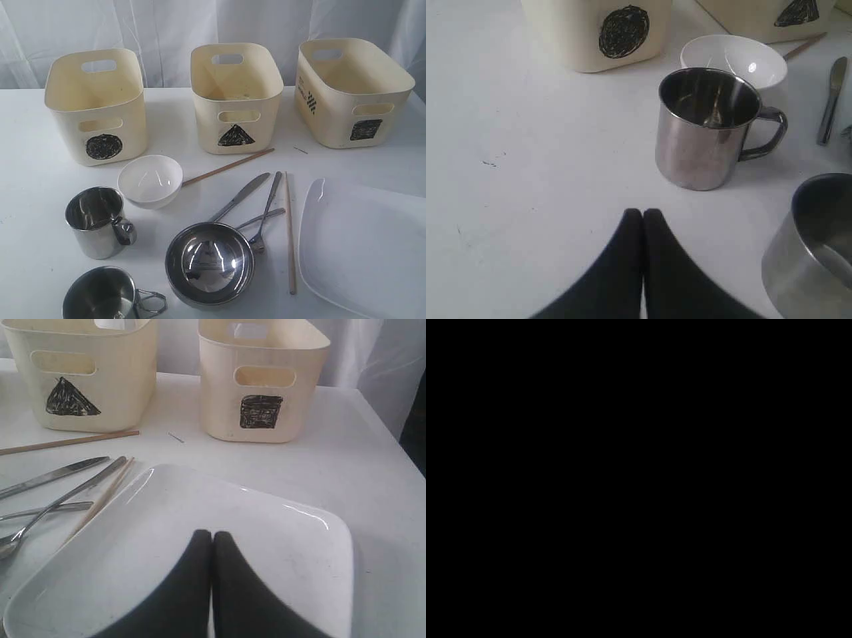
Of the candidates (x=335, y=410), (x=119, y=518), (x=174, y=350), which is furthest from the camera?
(x=174, y=350)

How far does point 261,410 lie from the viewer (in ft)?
1.553

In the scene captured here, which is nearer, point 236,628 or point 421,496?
point 236,628

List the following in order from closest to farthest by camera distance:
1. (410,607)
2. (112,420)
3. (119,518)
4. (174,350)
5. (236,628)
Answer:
1. (236,628)
2. (410,607)
3. (119,518)
4. (112,420)
5. (174,350)

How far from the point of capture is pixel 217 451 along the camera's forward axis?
493mm

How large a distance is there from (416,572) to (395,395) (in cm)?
54.7

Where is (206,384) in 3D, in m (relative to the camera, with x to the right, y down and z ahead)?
(-0.008, -0.116, 0.476)

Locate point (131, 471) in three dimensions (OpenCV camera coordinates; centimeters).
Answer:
(-10.8, 1.0, 44.1)

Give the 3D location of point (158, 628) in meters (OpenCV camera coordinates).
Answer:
(-0.010, 0.030, 0.061)

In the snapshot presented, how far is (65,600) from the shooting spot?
280mm

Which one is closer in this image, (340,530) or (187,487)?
(340,530)

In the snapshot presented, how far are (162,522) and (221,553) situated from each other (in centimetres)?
27.4

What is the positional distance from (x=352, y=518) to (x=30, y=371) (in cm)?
45.7

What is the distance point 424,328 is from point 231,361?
1.610ft

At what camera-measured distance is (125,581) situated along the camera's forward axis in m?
0.300

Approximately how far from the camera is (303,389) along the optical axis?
45.3 centimetres

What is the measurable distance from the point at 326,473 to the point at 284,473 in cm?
5.8

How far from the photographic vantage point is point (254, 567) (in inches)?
11.94

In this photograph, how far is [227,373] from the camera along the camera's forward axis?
17.35 inches

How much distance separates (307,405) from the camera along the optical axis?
0.479 meters

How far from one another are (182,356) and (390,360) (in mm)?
456

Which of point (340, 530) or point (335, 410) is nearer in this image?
point (340, 530)

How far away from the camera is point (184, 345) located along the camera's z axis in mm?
760
